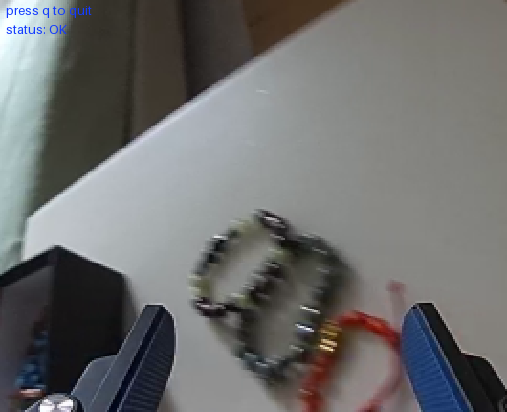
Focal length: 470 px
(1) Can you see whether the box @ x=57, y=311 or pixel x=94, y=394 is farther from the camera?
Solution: the box @ x=57, y=311
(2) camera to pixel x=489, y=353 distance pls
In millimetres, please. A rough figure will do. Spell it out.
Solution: one hundred sixty millimetres
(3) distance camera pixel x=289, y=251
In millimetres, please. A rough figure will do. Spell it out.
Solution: two hundred thirty-six millimetres
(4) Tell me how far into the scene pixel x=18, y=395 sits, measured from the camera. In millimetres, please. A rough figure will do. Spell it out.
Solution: two hundred ninety-two millimetres
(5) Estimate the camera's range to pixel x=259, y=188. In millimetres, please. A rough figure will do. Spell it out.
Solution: two hundred sixty-eight millimetres
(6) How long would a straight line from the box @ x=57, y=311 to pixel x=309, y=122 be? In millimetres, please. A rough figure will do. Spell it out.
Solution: one hundred seventy-nine millimetres
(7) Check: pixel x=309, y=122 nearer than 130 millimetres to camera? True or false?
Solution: false
